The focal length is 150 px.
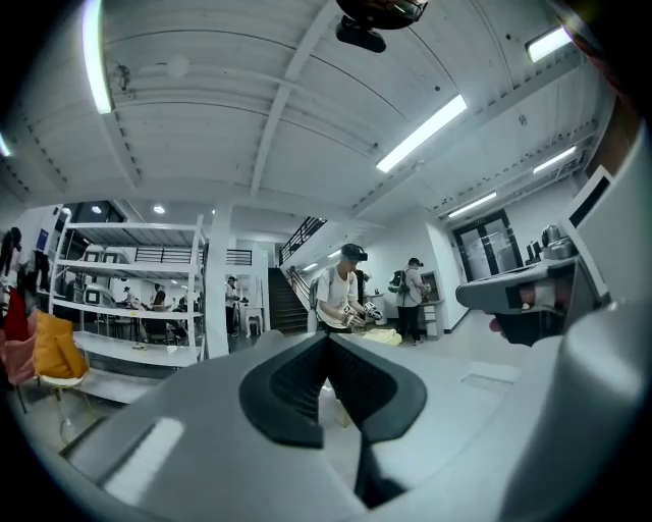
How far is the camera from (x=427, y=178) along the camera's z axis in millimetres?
2444

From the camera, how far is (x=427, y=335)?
259.3 cm

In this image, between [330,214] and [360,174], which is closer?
[360,174]

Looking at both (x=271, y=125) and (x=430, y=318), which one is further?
(x=430, y=318)

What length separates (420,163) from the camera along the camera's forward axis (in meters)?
1.653

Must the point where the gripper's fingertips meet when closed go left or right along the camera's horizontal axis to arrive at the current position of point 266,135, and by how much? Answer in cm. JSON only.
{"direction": "left", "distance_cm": 64.3}

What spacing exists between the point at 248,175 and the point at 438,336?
444.3 centimetres

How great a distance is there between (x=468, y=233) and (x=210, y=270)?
6.835 metres

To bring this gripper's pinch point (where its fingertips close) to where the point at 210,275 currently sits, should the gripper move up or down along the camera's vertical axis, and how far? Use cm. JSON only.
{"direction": "down", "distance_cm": 18.6}

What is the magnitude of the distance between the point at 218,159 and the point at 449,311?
16.303ft

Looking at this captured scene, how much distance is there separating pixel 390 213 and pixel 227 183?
3553 millimetres

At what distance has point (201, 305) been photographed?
1552mm

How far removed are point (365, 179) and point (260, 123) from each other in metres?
1.829

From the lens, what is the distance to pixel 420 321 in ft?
9.432

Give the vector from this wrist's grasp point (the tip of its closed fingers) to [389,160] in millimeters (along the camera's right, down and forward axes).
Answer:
(749, -1195, 1460)

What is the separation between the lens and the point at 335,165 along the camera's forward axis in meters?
2.119

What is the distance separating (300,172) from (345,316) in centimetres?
211.7

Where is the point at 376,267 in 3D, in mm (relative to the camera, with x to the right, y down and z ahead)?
(1454, 314, 4272)

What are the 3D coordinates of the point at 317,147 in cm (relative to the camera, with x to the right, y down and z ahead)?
(-11.1, -144.3, 177.2)

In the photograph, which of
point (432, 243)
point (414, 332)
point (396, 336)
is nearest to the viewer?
point (396, 336)

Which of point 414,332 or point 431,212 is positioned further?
point 431,212

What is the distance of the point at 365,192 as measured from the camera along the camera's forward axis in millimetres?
2799

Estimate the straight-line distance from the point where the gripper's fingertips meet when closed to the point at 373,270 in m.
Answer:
4.476

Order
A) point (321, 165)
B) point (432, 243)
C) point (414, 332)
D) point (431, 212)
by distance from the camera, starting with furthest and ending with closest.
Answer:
point (431, 212), point (432, 243), point (414, 332), point (321, 165)

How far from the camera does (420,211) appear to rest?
324.5cm

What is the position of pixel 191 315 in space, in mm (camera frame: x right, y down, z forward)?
(-1212, 531, 1068)

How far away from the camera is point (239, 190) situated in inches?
85.91
